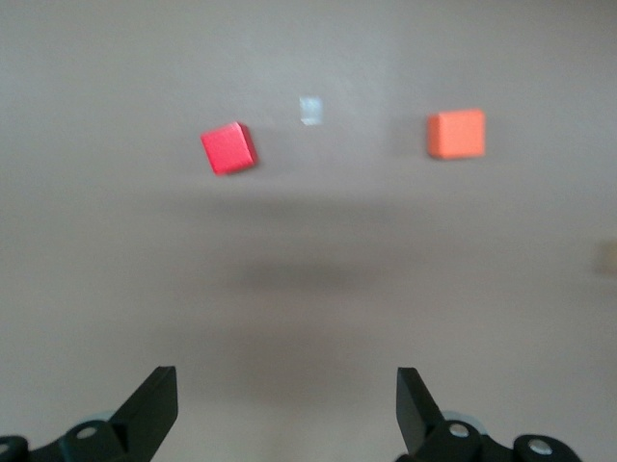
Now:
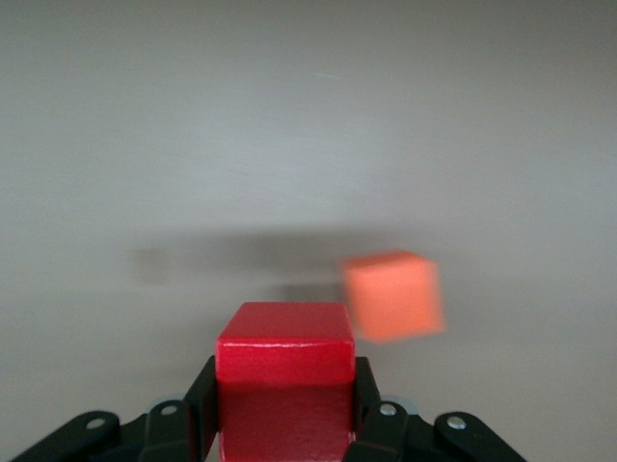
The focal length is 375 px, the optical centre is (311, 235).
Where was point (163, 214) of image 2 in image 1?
[323, 70]
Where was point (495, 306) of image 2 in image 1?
[518, 151]
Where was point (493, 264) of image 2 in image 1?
[522, 122]
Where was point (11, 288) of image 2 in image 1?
[227, 110]
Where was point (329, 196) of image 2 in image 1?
[426, 68]
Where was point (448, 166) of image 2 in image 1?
[504, 54]
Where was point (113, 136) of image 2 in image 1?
[298, 16]
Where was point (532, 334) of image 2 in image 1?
[539, 171]
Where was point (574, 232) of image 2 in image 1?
[578, 106]
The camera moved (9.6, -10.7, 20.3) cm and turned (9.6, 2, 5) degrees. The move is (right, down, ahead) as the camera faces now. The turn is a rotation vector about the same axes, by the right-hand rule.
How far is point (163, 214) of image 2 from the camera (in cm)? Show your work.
Same point in image 1: (323, 70)
Lens distortion: small
Without the rotation = (323, 70) rotated by (-9.6, -2, -5) degrees = (299, 141)
Parallax in x = 299 - 163 = 136 px
Pixels from centre = 299 - 311 = -12 px
Depth = (focal length * move right - pixels from centre * move ahead) / parallax = (375 * 9.6 - (-12) * 20.3) / 136 = (3600 - (-243.6)) / 136 = 3843.6 / 136 = 28.3 cm
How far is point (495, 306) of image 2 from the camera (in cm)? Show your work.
Same point in image 1: (518, 151)
Lens distortion: small
Without the rotation = (518, 151) rotated by (-9.6, -2, -5) degrees = (491, 200)
Parallax in y = 200 - 306 = -106 px
Pixels from centre = 200 - 235 = -35 px
Depth = (focal length * move down - pixels from centre * move ahead) / parallax = (375 * (-10.7) - (-35) * 20.3) / (-106) = (-4012.5 - (-710.5)) / (-106) = -3302 / (-106) = 31.2 cm
